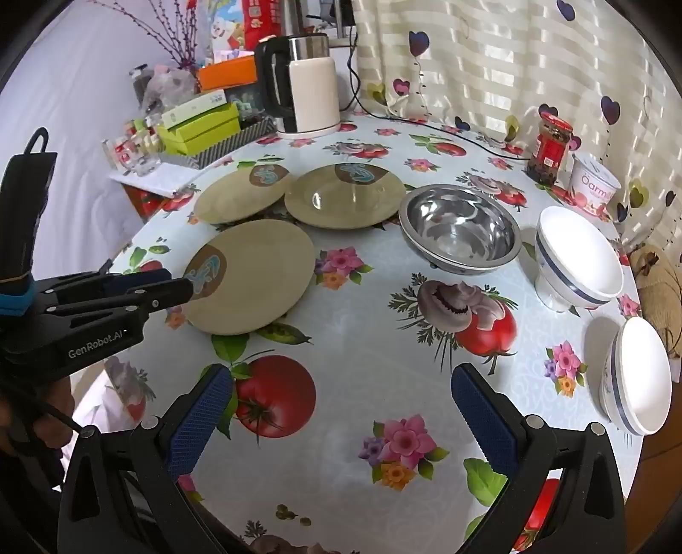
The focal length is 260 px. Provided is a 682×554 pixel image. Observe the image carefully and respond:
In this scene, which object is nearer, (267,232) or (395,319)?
(395,319)

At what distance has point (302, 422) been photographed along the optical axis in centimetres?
17.3

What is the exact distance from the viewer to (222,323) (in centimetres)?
21.8

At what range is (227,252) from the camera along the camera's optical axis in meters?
0.280

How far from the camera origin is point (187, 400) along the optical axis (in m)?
0.071

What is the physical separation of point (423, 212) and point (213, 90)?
2.252 ft

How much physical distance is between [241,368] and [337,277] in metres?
0.121

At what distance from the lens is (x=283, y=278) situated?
248 millimetres

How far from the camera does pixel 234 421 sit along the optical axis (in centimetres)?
17.4

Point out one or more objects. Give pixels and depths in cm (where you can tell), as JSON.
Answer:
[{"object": "blue band", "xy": [562, 275]}, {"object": "round worktop", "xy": [384, 384], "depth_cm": 18.6}, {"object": "steel bowl", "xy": [460, 230], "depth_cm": 27.2}, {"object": "tub", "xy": [595, 188]}, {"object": "red-lidded jar", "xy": [550, 149]}]

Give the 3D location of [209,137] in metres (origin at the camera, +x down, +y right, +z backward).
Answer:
(-0.344, -0.295, -0.464)

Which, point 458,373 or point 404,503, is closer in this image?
point 458,373

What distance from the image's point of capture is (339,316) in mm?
224

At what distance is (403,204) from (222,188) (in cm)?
28.0

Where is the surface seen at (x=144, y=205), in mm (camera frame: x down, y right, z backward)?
(-346, -797, -810)

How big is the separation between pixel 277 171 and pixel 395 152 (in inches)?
8.26

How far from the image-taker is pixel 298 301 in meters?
0.236

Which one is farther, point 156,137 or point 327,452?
point 156,137
